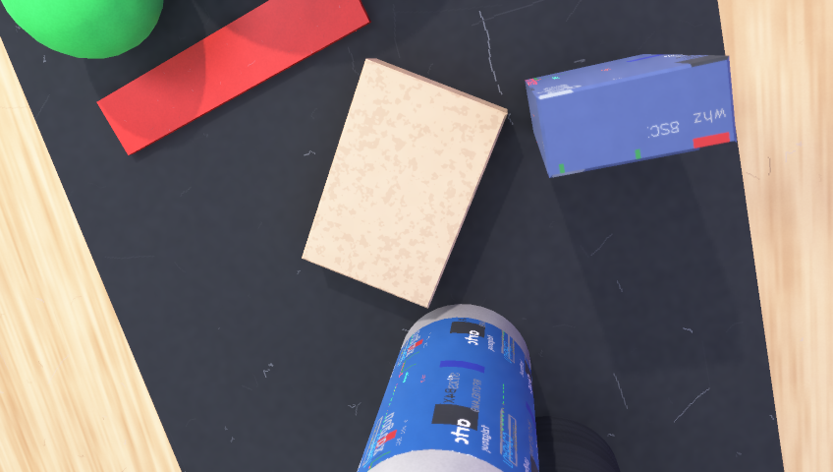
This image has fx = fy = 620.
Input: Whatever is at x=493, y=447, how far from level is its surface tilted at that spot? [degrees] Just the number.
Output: 90
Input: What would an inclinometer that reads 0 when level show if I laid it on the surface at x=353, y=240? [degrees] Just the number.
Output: 0
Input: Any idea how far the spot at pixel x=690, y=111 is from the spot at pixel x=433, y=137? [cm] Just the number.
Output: 11
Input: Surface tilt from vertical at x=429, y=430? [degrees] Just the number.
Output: 0
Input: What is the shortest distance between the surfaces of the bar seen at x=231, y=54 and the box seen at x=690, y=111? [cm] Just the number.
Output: 7
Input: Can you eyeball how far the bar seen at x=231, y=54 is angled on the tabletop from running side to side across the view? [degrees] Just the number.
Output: 27
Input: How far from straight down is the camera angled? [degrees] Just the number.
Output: 18
